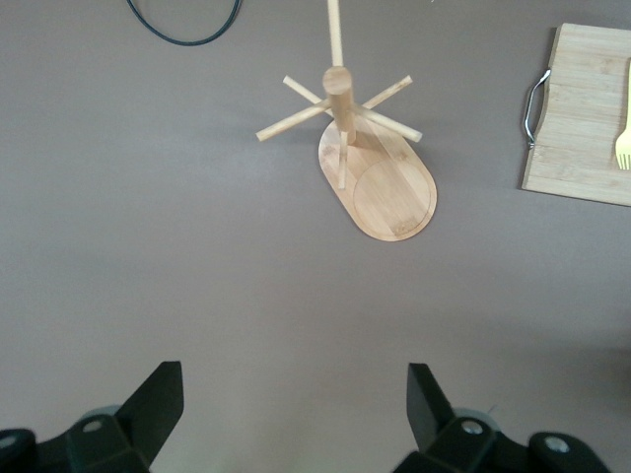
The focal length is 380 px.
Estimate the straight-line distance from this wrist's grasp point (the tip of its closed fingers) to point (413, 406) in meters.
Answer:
0.05

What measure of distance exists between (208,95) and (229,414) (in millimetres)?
552

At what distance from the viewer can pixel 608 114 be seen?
549 millimetres

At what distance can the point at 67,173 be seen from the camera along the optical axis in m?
0.67

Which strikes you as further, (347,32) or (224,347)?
(224,347)

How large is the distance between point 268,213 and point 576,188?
473 millimetres

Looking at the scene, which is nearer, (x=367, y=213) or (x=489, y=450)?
(x=489, y=450)

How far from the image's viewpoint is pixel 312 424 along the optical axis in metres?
0.66

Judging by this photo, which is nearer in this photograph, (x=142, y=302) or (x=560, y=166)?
(x=560, y=166)

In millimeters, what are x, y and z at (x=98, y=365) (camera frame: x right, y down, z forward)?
(-404, 228, 695)

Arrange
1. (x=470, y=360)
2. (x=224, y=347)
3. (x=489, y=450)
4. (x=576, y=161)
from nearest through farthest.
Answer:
(x=489, y=450) → (x=576, y=161) → (x=470, y=360) → (x=224, y=347)

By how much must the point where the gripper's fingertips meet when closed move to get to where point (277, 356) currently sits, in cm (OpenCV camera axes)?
(-6.0, 13.6, 49.2)

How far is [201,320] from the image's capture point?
0.67m

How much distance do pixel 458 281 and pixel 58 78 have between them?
2.479ft

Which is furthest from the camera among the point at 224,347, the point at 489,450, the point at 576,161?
the point at 224,347

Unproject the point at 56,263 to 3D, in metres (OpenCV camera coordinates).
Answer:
(-0.473, 0.041, 0.684)

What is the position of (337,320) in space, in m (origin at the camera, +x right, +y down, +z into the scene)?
(0.032, 0.134, 0.639)

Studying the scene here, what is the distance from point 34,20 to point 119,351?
1.933 feet

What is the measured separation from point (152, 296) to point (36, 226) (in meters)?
0.25

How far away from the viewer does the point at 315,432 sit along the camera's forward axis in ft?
2.17

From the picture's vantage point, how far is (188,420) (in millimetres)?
686

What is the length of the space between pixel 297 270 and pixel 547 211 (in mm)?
404

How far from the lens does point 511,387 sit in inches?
24.33

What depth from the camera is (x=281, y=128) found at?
1.193ft

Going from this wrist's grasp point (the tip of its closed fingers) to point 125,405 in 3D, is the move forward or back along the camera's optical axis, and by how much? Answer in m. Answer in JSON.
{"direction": "back", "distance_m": 0.046}

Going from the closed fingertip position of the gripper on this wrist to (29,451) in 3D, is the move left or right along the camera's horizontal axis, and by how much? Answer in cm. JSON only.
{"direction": "left", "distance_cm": 6.6}

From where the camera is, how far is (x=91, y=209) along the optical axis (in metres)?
0.67
